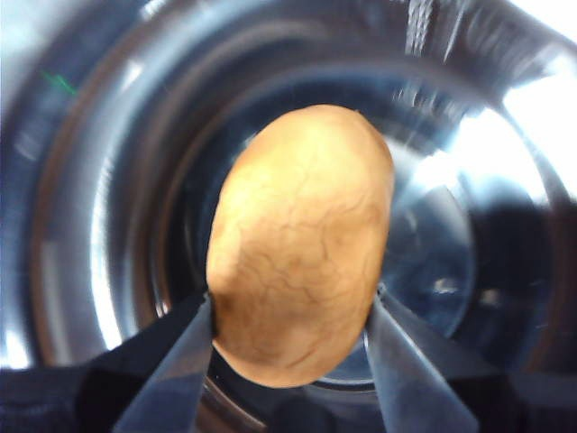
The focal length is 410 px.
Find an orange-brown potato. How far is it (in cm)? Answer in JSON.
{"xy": [301, 244], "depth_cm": 10.8}
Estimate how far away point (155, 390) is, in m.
0.081
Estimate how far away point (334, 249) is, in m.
0.108
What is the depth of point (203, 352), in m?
0.109
